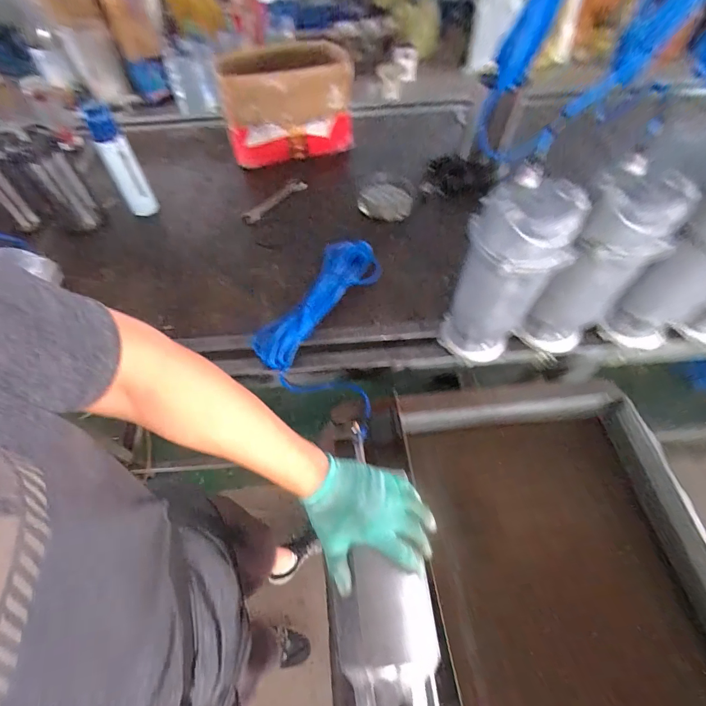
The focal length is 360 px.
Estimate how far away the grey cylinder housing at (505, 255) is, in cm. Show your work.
Endpoints: (563, 178), (451, 354)
True span: about 35.2 cm
Span in pixels = sqrt((563 - 451)^2 + (354 - 178)^2) = 209 px
Depth = focal length * true span / span in pixels = 360 * 35.2 / 209 = 60.6 cm
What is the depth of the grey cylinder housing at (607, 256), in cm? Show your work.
Endpoints: (664, 171), (552, 353)
True span: about 36.3 cm
Span in pixels = sqrt((664 - 552)^2 + (353 - 171)^2) = 214 px
Depth = focal length * true span / span in pixels = 360 * 36.3 / 214 = 61.1 cm
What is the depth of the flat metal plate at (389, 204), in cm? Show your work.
Endpoints: (356, 202), (414, 202)
True span: about 15.1 cm
Span in pixels = 414 - 356 = 58 px
Depth = focal length * true span / span in pixels = 360 * 15.1 / 58 = 93.7 cm
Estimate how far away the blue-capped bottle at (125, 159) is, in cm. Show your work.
Endpoints: (89, 101), (149, 217)
True span: about 33.0 cm
Span in pixels = sqrt((149 - 89)^2 + (217 - 101)^2) = 131 px
Depth = focal length * true span / span in pixels = 360 * 33.0 / 131 = 90.7 cm
